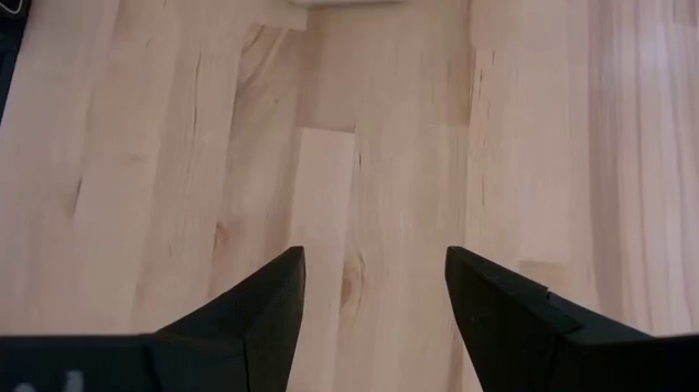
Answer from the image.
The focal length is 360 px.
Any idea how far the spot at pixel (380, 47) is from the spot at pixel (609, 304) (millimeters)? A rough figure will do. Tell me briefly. Just about 277 millimetres.
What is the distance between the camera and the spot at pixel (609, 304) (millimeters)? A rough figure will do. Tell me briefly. I'd estimate 285 millimetres.
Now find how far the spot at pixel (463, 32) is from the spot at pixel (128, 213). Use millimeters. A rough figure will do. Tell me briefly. About 296 millimetres, straight-line.
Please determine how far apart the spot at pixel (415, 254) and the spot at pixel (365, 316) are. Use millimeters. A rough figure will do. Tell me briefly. ~58 millimetres
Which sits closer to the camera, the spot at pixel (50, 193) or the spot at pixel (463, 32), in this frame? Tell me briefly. The spot at pixel (50, 193) is in front.
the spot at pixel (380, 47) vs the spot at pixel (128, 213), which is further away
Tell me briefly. The spot at pixel (380, 47) is deeper.
